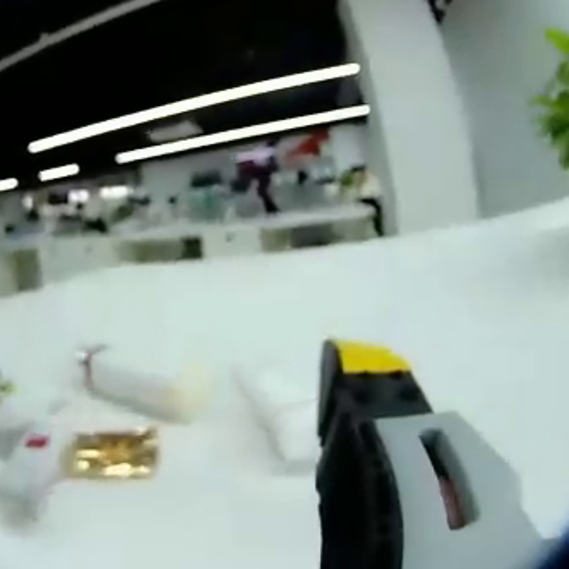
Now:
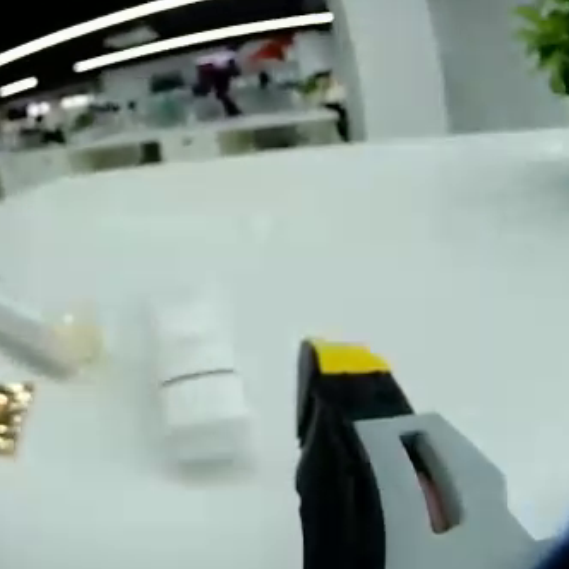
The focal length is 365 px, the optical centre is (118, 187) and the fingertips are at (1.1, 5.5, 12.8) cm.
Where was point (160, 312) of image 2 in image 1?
[253, 376]
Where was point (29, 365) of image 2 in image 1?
[148, 417]
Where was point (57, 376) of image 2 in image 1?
[175, 424]
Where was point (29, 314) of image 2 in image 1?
[153, 373]
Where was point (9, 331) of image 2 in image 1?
[129, 390]
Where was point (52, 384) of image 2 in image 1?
[172, 430]
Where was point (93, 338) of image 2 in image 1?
[203, 395]
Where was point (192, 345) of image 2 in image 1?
[287, 400]
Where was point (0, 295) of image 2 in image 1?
[118, 361]
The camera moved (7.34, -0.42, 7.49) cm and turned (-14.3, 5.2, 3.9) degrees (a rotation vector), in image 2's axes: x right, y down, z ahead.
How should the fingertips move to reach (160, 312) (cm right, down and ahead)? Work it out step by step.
Same point in image 1: (253, 376)
Lens distortion: too large to triangulate
Depth by eye: about 24.4 cm
Right of the camera: about 2.9 cm
Down from the camera: about 8.8 cm
Offset = (right, down, depth) - fingertips = (2.9, 8.8, 24.4) - (1.1, 5.5, 12.8) = (1.8, 3.3, 11.6) cm
Between the fingers? no
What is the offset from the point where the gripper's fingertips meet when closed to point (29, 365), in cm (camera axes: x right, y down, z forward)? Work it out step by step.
Same point in image 1: (148, 417)
Lens distortion: too large to triangulate
Depth by eye: about 23.4 cm
Right of the camera: about -6.3 cm
Down from the camera: about 12.8 cm
Offset = (right, down, depth) - fingertips = (-6.3, 12.8, 23.4) - (1.1, 5.5, 12.8) = (-7.4, 7.3, 10.6) cm
Between the fingers? no
